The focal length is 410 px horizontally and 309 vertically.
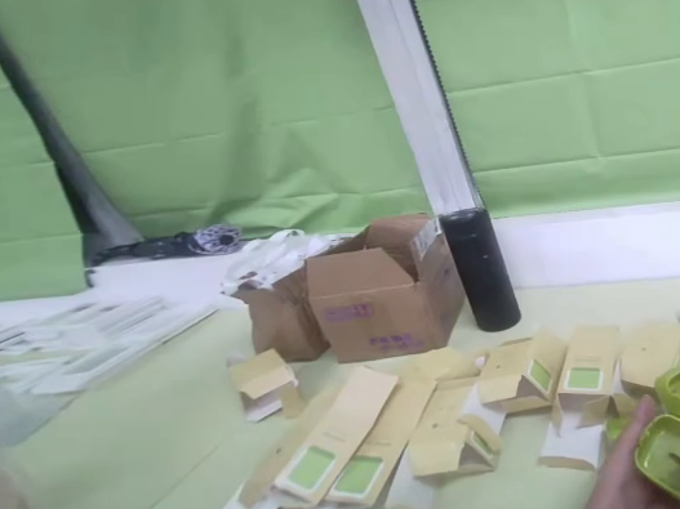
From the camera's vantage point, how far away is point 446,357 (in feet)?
1.714

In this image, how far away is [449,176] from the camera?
705 millimetres

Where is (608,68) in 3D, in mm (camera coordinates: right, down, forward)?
(360, -357, 476)

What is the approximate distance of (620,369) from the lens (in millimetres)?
379

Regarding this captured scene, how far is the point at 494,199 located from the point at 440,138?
181 mm

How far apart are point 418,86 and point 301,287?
16.78 inches

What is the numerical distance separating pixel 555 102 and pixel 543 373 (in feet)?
1.634

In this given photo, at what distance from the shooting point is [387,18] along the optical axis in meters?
0.591

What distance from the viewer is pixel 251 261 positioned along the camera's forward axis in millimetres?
762

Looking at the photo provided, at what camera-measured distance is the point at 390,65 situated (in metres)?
0.636

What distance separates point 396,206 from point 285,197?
0.239 meters

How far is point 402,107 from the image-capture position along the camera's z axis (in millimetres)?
674

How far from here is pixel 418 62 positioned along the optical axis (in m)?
0.607

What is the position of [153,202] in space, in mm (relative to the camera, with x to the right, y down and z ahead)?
(-362, -163, 1139)

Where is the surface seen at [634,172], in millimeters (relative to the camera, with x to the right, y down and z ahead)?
(456, -159, 566)

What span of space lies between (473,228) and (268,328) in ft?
1.188

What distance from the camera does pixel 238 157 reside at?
96.5cm
